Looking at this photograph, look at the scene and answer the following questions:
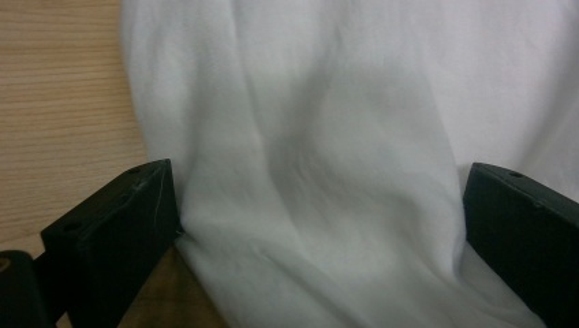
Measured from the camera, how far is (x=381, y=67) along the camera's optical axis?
0.392ft

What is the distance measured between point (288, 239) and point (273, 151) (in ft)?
0.09

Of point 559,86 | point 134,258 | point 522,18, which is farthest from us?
point 522,18

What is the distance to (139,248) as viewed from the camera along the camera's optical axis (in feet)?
0.24

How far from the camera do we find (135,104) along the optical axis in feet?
0.32

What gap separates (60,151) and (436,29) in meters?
0.17

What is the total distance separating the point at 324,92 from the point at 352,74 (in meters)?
0.01

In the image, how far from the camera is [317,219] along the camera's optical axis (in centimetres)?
9.1

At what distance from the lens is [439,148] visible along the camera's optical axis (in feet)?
0.35

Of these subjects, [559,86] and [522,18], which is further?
[522,18]

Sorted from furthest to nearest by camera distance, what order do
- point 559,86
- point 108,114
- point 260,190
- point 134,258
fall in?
point 559,86 > point 108,114 > point 260,190 > point 134,258

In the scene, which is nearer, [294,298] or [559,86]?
[294,298]

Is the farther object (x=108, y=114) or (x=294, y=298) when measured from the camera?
(x=108, y=114)

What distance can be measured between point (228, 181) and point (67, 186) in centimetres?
5.9

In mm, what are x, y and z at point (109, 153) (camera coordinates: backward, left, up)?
(-108, 66, 4)

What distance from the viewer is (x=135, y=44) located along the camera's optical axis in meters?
0.11

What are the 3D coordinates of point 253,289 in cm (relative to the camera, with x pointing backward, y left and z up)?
(-8.1, 1.0, -3.4)

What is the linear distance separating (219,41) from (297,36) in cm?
3.3

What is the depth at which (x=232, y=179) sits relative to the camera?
0.09 meters

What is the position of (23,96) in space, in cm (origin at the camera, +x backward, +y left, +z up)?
(-11.4, 10.3, 2.6)

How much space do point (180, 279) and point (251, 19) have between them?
0.10 metres

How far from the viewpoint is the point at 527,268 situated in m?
0.07

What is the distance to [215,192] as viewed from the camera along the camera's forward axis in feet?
0.29
